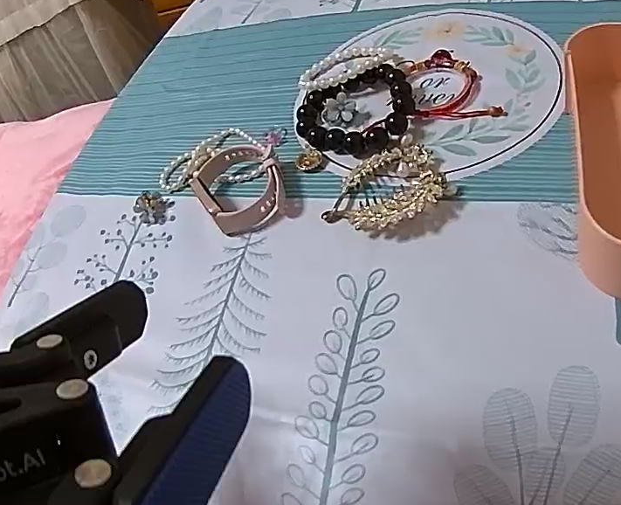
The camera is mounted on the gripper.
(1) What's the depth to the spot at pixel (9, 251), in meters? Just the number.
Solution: 0.662
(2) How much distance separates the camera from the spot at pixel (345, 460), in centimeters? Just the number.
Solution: 23.3
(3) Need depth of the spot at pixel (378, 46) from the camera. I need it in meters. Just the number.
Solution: 0.414
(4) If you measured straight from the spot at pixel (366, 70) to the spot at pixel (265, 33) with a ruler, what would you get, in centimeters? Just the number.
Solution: 17.3
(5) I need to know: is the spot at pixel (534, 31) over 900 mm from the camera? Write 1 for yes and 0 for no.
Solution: 0
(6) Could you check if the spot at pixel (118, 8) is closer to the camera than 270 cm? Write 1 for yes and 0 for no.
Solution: 1
